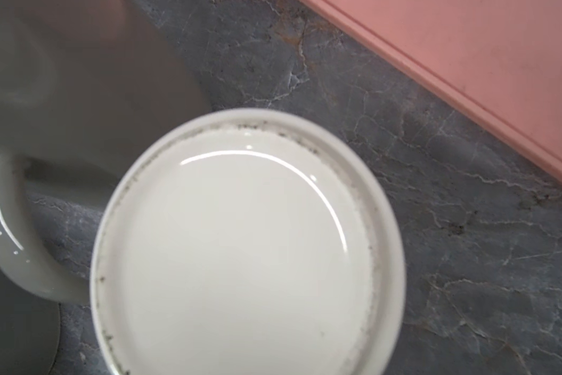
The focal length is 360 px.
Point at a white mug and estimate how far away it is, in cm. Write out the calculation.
Location: (239, 276)
Opposite edges: (93, 317), (404, 308)
Size in pixels = √((404 - 93)² + (317 - 308)²) = 311 px
Real size ≈ 7.9 cm
Depth = focal length × real size / size in pixels = 360 × 7.9 / 311 = 9.1 cm
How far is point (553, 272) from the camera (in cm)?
14.2
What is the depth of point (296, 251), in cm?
8.6
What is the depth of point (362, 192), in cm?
8.4
